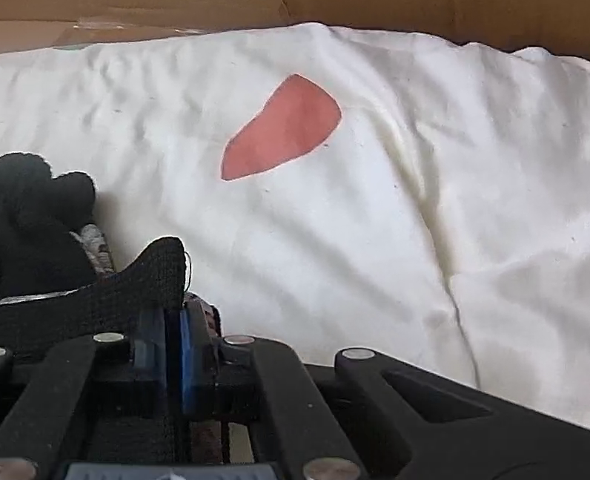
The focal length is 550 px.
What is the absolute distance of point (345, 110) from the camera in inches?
10.97

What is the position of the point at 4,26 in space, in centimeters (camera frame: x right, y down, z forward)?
(-27.9, -20.9, 45.3)

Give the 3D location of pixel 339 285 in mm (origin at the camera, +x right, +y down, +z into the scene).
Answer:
(19, 19, 229)

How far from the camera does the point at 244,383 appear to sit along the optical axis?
0.292 feet

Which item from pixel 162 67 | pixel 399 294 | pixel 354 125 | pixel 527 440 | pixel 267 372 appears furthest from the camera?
pixel 162 67

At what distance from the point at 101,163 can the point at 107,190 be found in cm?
2.3

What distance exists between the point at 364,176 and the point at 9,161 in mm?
172

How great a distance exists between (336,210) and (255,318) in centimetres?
6.2

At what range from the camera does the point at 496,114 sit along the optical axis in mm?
248

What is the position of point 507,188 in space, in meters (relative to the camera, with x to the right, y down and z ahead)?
(0.096, -0.020, 0.233)

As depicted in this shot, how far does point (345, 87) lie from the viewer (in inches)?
11.36

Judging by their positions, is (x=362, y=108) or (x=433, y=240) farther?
(x=362, y=108)

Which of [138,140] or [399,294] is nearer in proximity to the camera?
[399,294]

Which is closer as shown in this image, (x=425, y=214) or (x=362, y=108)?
(x=425, y=214)

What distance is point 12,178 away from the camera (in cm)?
23.1

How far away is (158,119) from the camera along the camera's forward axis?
0.306m

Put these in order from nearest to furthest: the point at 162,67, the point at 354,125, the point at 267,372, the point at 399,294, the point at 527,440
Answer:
the point at 527,440
the point at 267,372
the point at 399,294
the point at 354,125
the point at 162,67

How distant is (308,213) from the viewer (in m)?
0.252

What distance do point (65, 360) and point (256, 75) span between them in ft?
0.845

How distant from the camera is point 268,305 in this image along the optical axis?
22.8cm

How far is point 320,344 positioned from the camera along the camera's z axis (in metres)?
0.215

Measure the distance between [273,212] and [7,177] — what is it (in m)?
0.128
